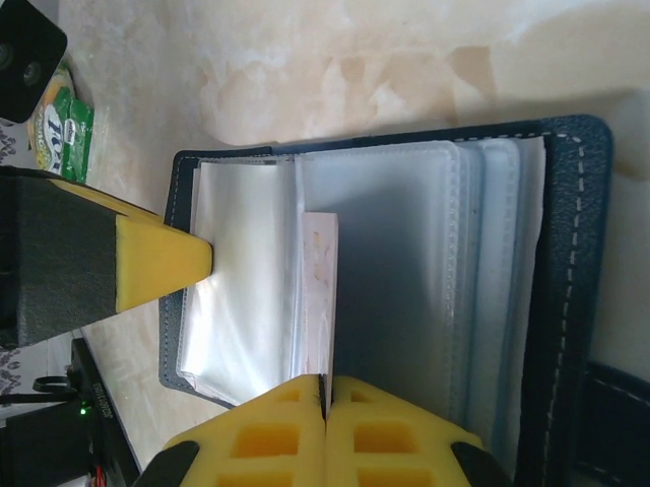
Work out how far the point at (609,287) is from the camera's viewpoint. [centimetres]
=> 6.9 centimeters
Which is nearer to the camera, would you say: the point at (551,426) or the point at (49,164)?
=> The point at (551,426)
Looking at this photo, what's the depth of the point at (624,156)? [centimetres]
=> 6.7 centimeters
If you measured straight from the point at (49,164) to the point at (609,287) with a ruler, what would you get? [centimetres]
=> 46.0 centimeters
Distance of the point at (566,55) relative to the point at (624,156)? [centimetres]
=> 2.2 centimeters
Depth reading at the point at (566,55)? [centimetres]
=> 7.2 centimeters
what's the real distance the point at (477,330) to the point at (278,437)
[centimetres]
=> 4.6 centimeters
